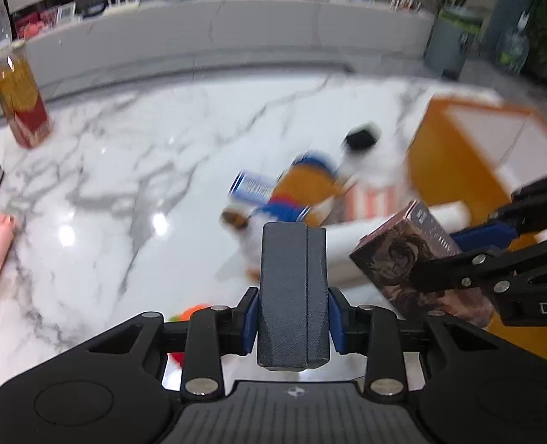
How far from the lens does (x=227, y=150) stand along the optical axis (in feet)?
1.279

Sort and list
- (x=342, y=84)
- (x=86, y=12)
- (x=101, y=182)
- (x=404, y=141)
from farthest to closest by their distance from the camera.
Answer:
1. (x=86, y=12)
2. (x=342, y=84)
3. (x=404, y=141)
4. (x=101, y=182)

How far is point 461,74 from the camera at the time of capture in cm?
166.6

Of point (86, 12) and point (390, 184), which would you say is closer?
point (390, 184)

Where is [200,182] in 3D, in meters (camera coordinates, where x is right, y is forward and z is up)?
(-0.084, 0.355, 0.045)

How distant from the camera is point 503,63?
1.850 m

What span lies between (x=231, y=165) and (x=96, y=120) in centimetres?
26.0

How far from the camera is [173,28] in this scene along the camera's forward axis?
134.2cm

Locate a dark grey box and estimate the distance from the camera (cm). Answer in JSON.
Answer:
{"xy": [293, 292], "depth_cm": 13.3}

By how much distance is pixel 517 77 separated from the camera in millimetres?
1913

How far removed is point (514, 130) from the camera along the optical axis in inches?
13.69

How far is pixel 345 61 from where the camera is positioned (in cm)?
153.8

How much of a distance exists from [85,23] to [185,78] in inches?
26.37

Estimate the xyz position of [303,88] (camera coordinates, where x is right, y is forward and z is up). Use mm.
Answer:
(48, 499, 223)

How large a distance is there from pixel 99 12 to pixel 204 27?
0.601 metres

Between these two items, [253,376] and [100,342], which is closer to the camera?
[100,342]

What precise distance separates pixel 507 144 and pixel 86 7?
2.025m

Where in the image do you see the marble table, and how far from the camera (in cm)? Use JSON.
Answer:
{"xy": [125, 174], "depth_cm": 35.9}

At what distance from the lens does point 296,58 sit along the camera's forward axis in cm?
151.2
